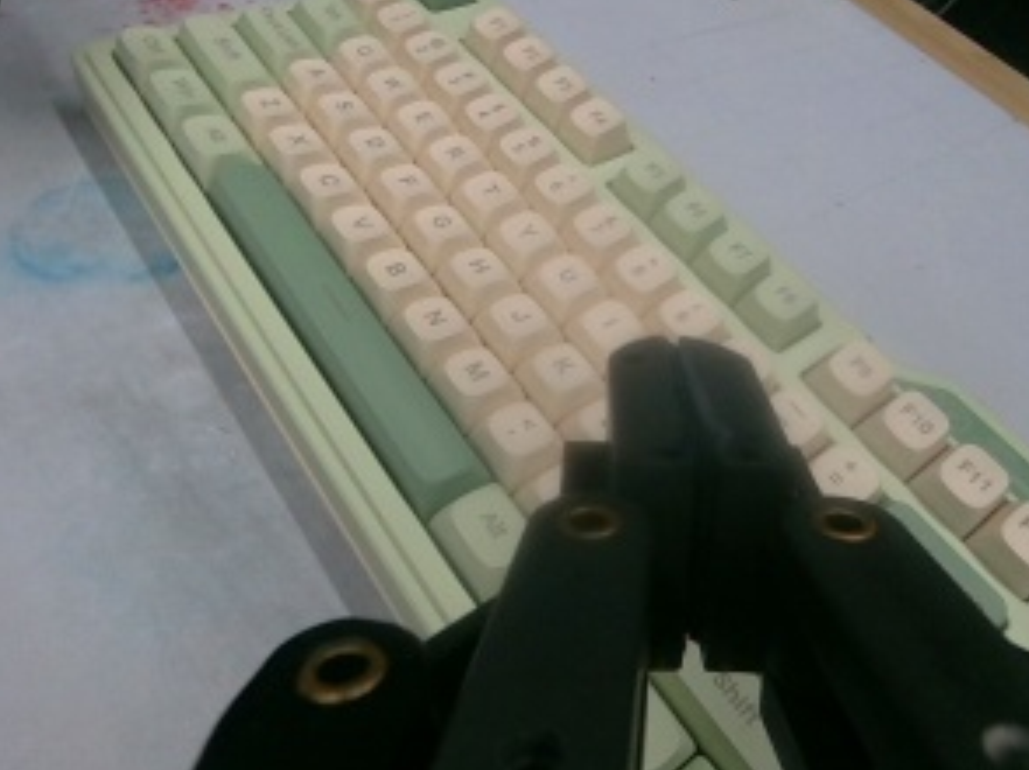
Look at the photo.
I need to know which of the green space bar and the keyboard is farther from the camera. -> keyboard
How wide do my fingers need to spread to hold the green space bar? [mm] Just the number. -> 17
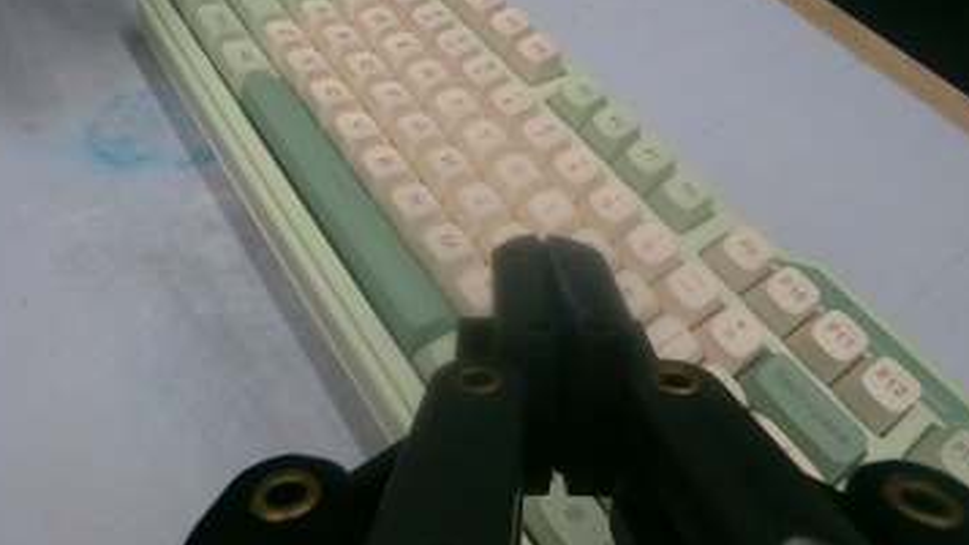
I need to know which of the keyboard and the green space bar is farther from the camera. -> keyboard
